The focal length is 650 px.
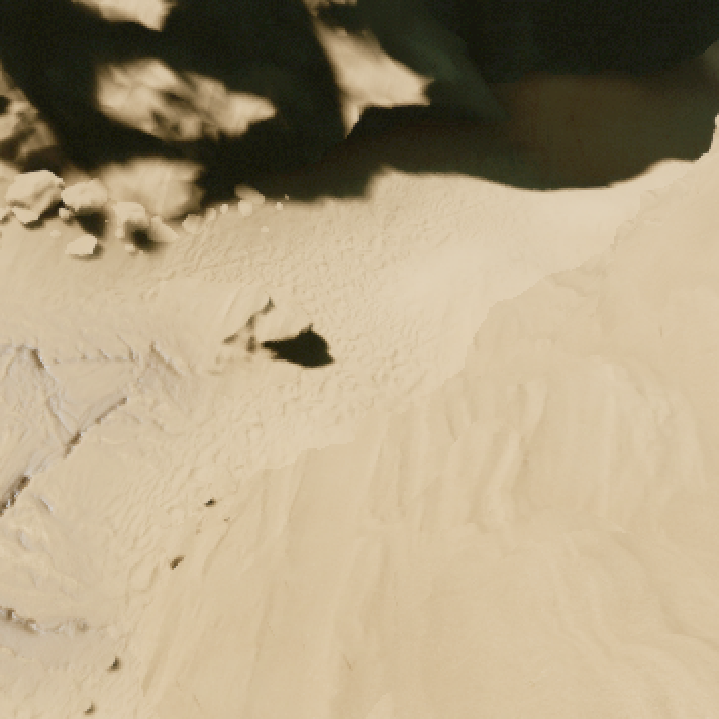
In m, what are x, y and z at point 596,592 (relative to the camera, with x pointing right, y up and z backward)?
(2.48, -2.46, -7.87)

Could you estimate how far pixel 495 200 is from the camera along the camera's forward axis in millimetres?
27330

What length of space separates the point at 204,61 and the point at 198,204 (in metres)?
5.22

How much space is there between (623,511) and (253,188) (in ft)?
54.5

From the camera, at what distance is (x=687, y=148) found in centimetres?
3075

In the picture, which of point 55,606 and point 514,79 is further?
point 514,79

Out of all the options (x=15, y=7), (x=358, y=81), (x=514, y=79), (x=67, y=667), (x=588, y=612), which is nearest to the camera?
(x=588, y=612)

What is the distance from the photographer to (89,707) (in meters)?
12.5

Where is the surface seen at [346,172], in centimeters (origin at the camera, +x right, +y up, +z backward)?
(-62, 765, -2567)

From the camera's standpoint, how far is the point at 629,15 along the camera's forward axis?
30.7m

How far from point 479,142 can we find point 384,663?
80.6 ft

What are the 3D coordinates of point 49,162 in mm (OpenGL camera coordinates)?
(-10152, 6449, -19292)

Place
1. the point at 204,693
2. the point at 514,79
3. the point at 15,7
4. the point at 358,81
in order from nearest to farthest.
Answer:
the point at 204,693 < the point at 15,7 < the point at 358,81 < the point at 514,79

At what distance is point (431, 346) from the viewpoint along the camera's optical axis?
21056mm

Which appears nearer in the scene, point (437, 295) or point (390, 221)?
point (437, 295)

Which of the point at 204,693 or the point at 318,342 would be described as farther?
the point at 318,342

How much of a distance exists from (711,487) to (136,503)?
11490 mm

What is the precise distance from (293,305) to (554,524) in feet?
36.4

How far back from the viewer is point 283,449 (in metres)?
17.2

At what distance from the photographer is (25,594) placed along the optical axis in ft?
43.9

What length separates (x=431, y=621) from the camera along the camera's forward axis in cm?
860

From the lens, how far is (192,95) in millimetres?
20881

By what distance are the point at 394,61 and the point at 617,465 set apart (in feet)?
65.9
